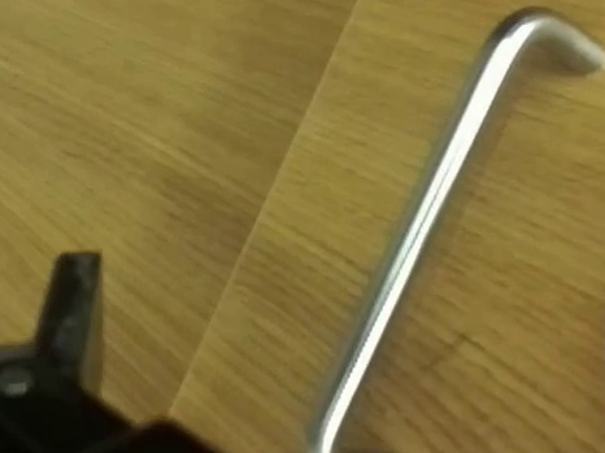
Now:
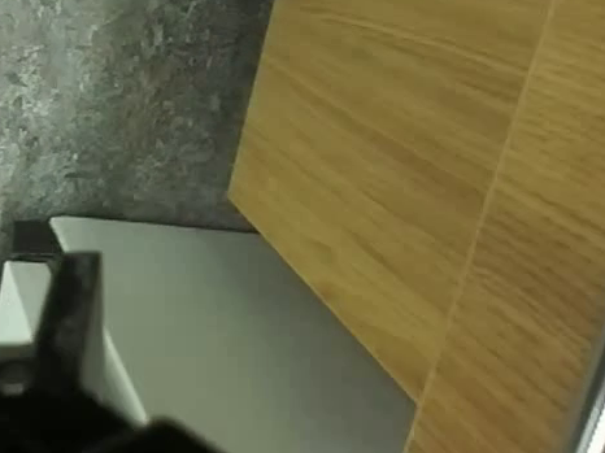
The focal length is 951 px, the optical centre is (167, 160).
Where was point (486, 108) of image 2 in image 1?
out of view
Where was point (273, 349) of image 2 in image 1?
out of view
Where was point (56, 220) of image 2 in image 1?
out of view
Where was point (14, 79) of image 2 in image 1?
out of view
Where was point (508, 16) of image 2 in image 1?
out of view
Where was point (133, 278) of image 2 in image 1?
out of view
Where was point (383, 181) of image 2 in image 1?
out of view
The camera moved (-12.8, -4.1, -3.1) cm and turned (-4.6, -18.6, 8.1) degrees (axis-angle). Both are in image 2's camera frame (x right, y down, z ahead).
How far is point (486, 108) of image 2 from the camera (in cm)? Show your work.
Match in image 1: out of view, so can't triangulate
Depth by eye ≈ 53.2 cm
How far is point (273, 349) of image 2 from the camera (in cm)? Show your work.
Match in image 1: out of view, so can't triangulate
Depth by eye ≈ 75.0 cm
